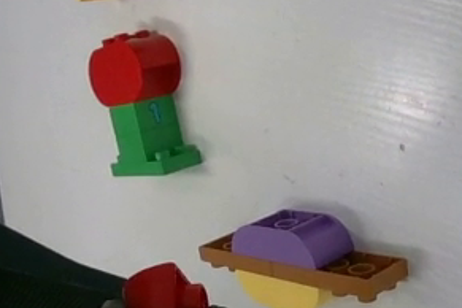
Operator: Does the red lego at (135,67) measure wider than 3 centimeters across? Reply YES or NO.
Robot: YES
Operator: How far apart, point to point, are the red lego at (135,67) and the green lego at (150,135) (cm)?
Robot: 4.5
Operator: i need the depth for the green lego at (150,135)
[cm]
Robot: 40.2
